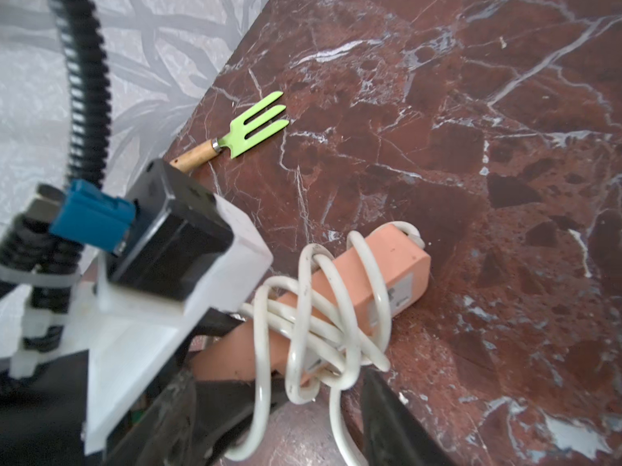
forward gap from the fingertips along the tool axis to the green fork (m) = 0.324
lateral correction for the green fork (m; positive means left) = +0.099
